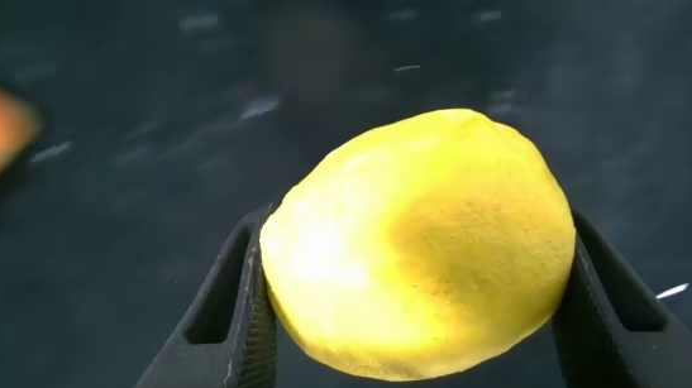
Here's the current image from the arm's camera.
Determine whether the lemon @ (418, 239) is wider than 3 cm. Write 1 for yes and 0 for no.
1
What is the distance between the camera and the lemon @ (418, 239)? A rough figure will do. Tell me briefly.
About 8 cm from the camera.
